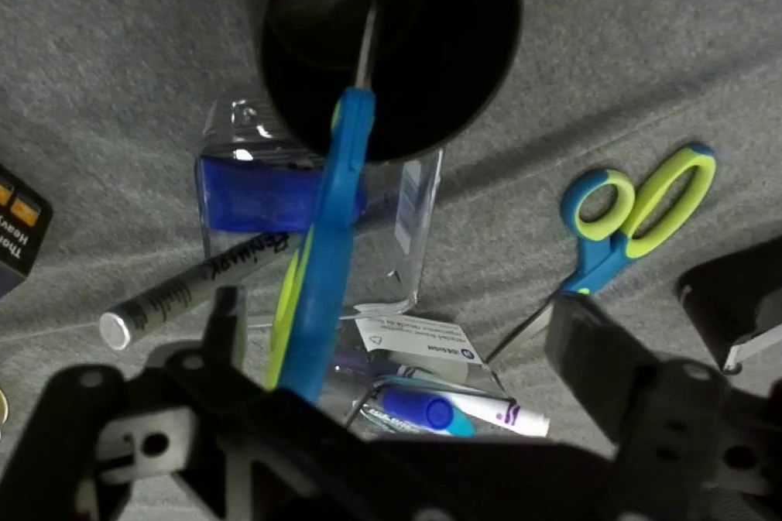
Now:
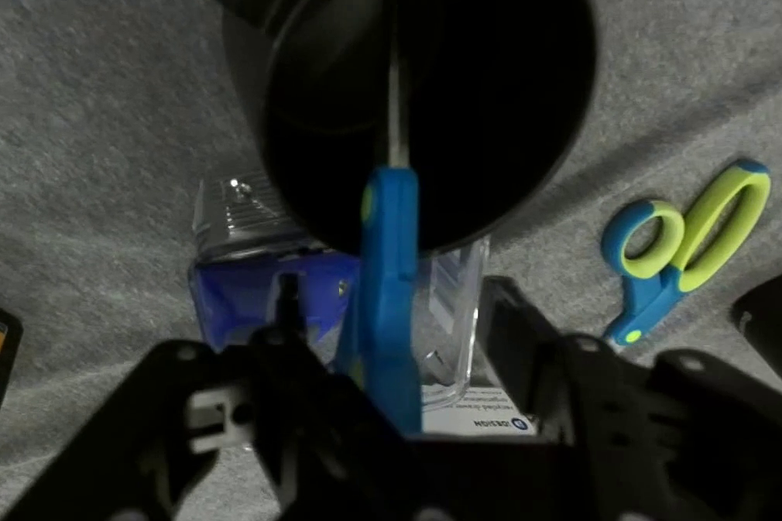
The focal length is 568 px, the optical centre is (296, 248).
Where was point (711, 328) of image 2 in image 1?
[656, 298]
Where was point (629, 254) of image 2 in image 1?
[584, 217]
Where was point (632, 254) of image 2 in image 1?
[587, 217]
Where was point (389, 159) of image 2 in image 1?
[356, 81]
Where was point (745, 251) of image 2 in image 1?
[692, 229]
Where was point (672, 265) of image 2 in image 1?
[621, 231]
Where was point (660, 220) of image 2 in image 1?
[614, 188]
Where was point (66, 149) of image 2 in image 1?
[106, 59]
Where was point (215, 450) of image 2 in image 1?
on the gripper
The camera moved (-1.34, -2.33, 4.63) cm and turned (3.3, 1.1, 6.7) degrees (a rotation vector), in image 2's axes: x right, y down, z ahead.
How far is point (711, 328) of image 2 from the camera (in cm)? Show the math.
Match in image 1: (656, 298)
Lens distortion: small
With the camera's turn undone = (656, 298) rotated by (-3.3, -1.1, -6.7) degrees = (648, 289)
Shift in x = 648 - 711 = -63 px
Pixels from centre = 648 - 296 = 352 px
Depth = (focal length * move right - pixels from centre * move ahead) / shift = (568 * (-1.34) - 352 * 4.63) / (-63) = (-761.12 - 1629.76) / (-63) = -2390.88 / (-63) = 38.0 cm
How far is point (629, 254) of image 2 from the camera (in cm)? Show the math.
Match in image 1: (584, 217)
Lens distortion: small
With the camera's turn undone = (584, 217) rotated by (-3.3, -1.1, -6.7) degrees = (566, 217)
Shift in x = 566 - 629 = -63 px
Pixels from centre = 566 - 296 = 270 px
Depth = (focal length * move right - pixels from centre * move ahead) / shift = (568 * (-1.34) - 270 * 4.63) / (-63) = (-761.12 - 1250.1) / (-63) = -2011.22 / (-63) = 31.9 cm
